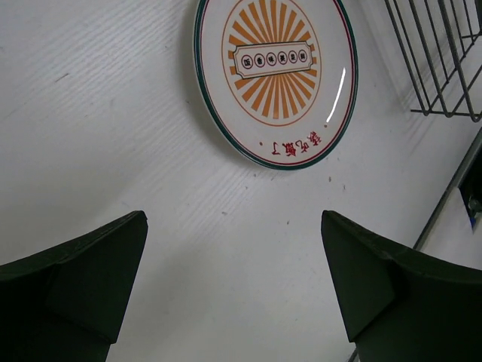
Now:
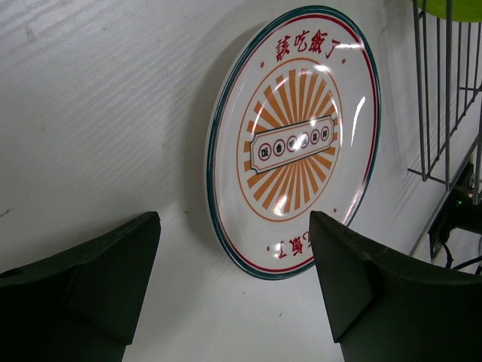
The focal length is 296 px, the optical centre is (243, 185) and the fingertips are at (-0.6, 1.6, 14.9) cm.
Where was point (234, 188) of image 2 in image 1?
[223, 86]
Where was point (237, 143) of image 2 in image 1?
[221, 50]
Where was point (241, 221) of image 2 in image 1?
[234, 115]
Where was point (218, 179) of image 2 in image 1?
[207, 77]
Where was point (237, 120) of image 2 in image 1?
[218, 31]
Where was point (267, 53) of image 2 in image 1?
out of view
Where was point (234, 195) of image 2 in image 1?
[224, 92]
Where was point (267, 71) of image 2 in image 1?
out of view
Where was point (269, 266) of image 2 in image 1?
[265, 157]
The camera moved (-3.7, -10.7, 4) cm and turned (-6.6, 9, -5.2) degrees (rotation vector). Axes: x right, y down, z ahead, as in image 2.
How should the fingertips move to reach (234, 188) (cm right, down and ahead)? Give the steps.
Same point in image 1: (223, 86)
Lens distortion: small
With the camera's turn undone = (223, 86) rotated by (6.6, -9, 5.2) degrees = (185, 40)
Parallax in y = 40 − 188 = -148 px
Pixels from centre = 40 − 185 = -145 px
Depth = (focal length × move down − pixels from centre × move ahead) ÷ parallax = (296 × (-10.7) − (-145) × 4) ÷ (-148) = (-3167.2 − (-580)) ÷ (-148) = -2587.2 ÷ (-148) = 17.5 cm
Right of the camera = (x − centre x) × depth ÷ focal length = (234 − 243) × 17.5 ÷ 296 = -0.5 cm
Down from the camera = (y − centre y) × depth ÷ focal length = (188 − 185) × 17.5 ÷ 296 = 0.2 cm
From the fingertips = (right, down, depth) − fingertips = (-0.5, 0.2, 17.5) − (-0.6, 1.6, 14.9) = (0.1, -1.4, 2.6) cm
If I closed now, would that point be between the fingertips? no
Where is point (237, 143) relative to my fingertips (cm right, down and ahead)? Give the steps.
Same point in image 1: (221, 50)
Lens distortion: small
With the camera's turn undone = (221, 50) rotated by (6.6, -9, 5.2) degrees = (186, -1)
Parallax in y = -1 − 143 = -144 px
Pixels from centre = -1 − 185 = -186 px
Depth = (focal length × move down − pixels from centre × move ahead) ÷ parallax = (296 × (-10.7) − (-186) × 4) ÷ (-144) = (-3167.2 − (-744)) ÷ (-144) = -2423.2 ÷ (-144) = 16.8 cm
Right of the camera = (x − centre x) × depth ÷ focal length = (237 − 243) × 16.8 ÷ 296 = -0.3 cm
Down from the camera = (y − centre y) × depth ÷ focal length = (143 − 185) × 16.8 ÷ 296 = -2.4 cm
From the fingertips = (right, down, depth) − fingertips = (-0.3, -2.4, 16.8) − (-0.6, 1.6, 14.9) = (0.3, -4.0, 1.9) cm
If I closed now, would that point be between the fingertips? no
